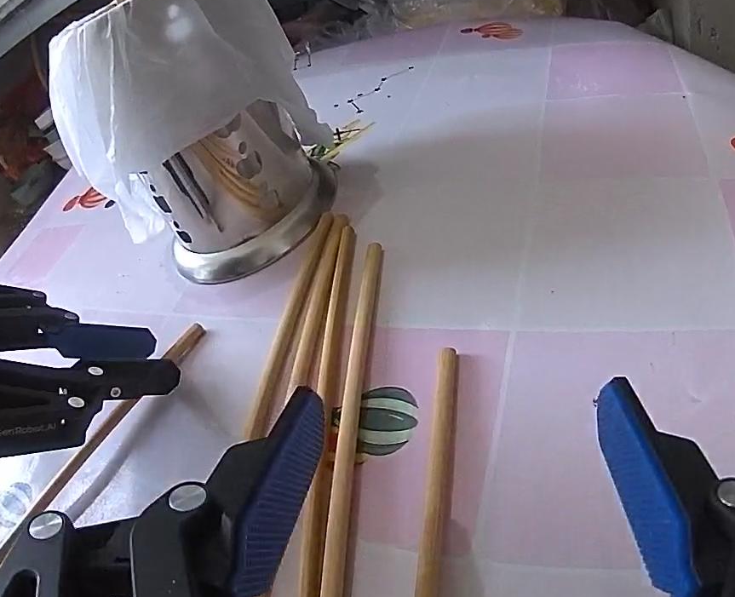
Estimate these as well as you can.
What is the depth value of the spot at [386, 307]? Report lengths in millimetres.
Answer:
Looks like 243 millimetres.
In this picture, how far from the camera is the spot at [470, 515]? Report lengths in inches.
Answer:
The spot at [470, 515] sits about 6.5 inches away.
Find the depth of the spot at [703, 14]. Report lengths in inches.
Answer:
Roughly 13.2 inches from the viewpoint.
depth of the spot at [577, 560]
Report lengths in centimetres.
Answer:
The spot at [577, 560] sits about 14.0 centimetres away.
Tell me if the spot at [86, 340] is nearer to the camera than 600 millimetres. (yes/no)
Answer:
yes
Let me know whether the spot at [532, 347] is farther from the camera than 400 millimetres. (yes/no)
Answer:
no
